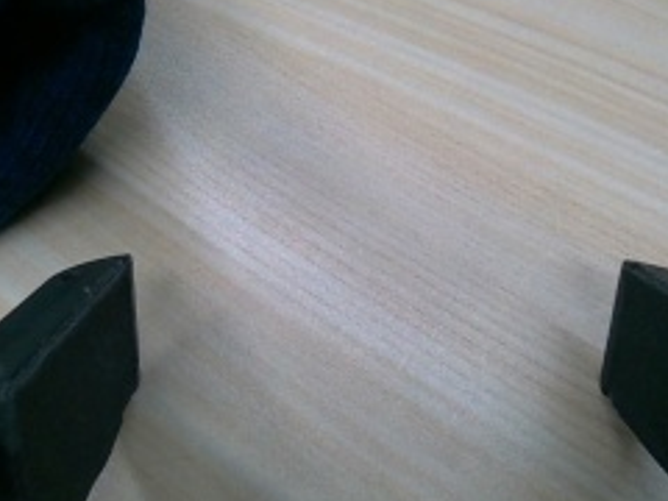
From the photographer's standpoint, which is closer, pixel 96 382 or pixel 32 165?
pixel 96 382

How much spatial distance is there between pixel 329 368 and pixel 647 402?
50mm

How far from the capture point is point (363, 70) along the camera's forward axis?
0.458ft

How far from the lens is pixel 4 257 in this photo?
0.377 ft

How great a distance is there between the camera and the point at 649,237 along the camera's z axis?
12.2 cm

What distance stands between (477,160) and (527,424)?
5.5cm

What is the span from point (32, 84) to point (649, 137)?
0.129m

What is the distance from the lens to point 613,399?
9.8 cm

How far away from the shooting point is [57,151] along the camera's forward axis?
0.117 meters

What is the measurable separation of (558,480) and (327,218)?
0.204 ft

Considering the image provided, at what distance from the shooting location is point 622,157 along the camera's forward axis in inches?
5.15

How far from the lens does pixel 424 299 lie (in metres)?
0.114

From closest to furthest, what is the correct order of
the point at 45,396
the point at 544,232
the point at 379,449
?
the point at 45,396
the point at 379,449
the point at 544,232

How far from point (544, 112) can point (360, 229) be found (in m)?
0.051

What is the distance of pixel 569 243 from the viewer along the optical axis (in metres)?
0.121

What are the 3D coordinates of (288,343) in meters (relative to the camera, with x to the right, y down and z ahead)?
(-0.008, 0.017, 0.109)

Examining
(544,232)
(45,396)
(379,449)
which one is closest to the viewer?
(45,396)

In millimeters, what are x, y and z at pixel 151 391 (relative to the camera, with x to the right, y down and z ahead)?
(-32, 25, 104)

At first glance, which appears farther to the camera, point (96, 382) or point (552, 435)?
point (552, 435)

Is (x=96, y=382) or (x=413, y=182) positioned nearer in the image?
(x=96, y=382)

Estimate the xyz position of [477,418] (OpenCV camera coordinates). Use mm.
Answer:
(24, 29, 105)

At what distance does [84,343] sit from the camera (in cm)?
7.2
